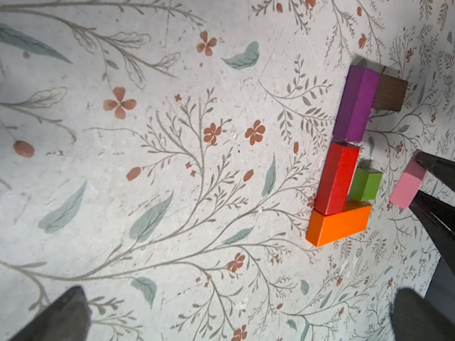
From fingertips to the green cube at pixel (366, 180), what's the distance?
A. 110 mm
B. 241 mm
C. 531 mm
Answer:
B
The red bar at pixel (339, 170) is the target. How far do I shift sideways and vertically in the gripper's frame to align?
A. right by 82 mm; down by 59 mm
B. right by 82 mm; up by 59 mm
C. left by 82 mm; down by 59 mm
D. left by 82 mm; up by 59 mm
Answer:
A
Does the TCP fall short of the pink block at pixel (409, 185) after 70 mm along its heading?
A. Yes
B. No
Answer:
A
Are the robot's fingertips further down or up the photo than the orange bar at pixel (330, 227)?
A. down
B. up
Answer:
A
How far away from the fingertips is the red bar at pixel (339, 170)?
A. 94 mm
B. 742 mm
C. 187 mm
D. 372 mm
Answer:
C
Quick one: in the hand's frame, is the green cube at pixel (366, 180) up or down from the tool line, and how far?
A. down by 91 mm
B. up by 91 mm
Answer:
A
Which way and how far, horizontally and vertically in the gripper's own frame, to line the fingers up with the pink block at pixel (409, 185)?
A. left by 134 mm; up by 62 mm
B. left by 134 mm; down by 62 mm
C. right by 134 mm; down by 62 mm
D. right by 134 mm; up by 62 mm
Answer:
C
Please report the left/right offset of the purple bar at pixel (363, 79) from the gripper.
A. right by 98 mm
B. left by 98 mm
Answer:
A
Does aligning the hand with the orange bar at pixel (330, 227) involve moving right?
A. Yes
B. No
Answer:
A
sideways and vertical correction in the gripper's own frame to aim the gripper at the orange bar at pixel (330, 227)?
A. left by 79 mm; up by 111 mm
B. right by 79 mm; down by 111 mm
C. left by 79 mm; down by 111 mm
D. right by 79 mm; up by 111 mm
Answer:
B
